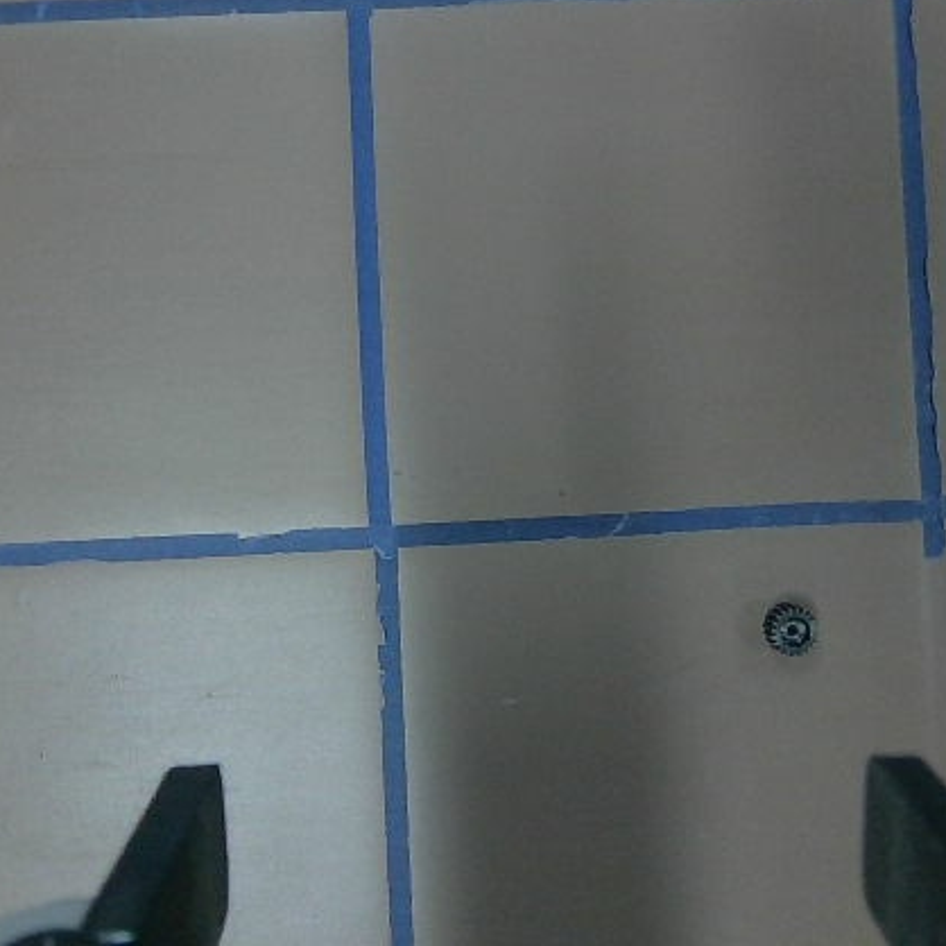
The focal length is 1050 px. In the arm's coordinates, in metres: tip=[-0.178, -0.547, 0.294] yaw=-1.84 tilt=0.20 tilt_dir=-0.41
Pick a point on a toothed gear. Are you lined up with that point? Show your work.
Toothed gear: pixel (790, 628)
Spot straight below the gripper: (473, 596)
Gap right in the picture ≈ 0.140 m
Gap up in the picture ≈ -0.017 m
Picture right, in the arm's axes = (cos(yaw), sin(yaw)) = (cos(-1.84), sin(-1.84)) = (-0.266, -0.964)
Picture up, in the arm's axes = (-sin(yaw), cos(yaw)) = (0.964, -0.266)
Move = gap right × picture right + gap up × picture up = 0.140 × (-0.266, -0.964) + (-0.017) × (0.964, -0.266) = (-0.054, -0.130) m
Goal = tip + move = (-0.178, -0.547) + (-0.054, -0.130) = (-0.232, -0.677) m
Distance to move = √((-0.054)² + (-0.130)²) = 0.141 m
Lined up (within 0.02 m)? 0.141 ≥ 0.02, so no
